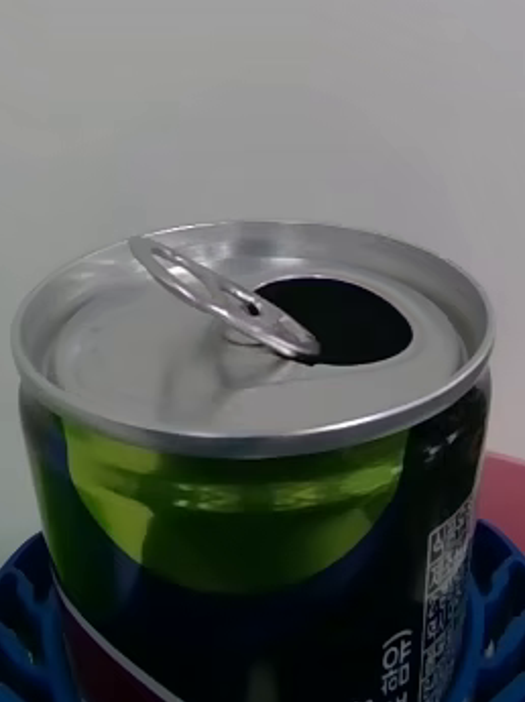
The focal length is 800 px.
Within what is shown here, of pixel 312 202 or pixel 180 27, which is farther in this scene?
pixel 312 202

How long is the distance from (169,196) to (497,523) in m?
0.281

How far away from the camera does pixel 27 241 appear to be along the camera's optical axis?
0.836 feet

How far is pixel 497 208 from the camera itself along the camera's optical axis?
1.226 feet

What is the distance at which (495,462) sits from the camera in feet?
1.450

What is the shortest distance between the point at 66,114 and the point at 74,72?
0.013 metres

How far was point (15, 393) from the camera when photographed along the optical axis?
0.922 ft

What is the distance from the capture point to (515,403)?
46.6 centimetres

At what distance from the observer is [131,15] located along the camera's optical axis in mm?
237

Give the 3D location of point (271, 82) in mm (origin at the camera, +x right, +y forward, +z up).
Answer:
(3, 275, 95)

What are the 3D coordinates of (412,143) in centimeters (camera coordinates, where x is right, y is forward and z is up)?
(6.2, 32.4, 8.6)

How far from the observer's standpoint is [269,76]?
0.273 meters

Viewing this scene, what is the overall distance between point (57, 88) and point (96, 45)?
0.018 metres

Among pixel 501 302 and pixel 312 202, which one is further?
pixel 501 302

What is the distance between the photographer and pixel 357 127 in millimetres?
305

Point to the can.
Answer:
[257,503]

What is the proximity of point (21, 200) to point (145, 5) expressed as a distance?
72mm
